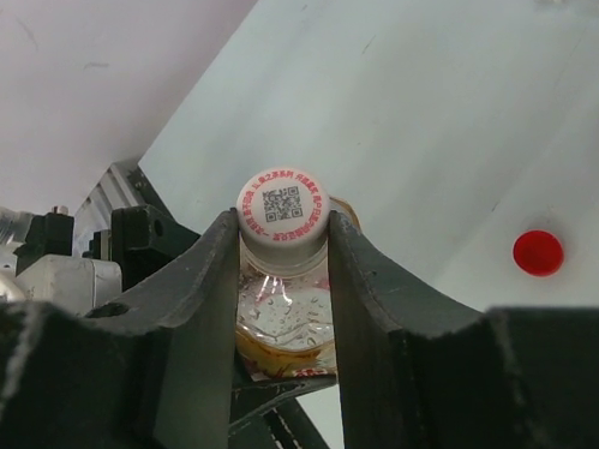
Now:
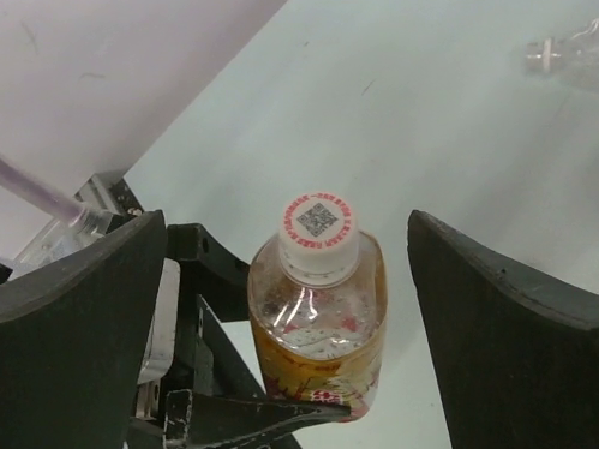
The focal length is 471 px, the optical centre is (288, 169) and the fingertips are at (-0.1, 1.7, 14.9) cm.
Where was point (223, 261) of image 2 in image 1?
[185, 242]
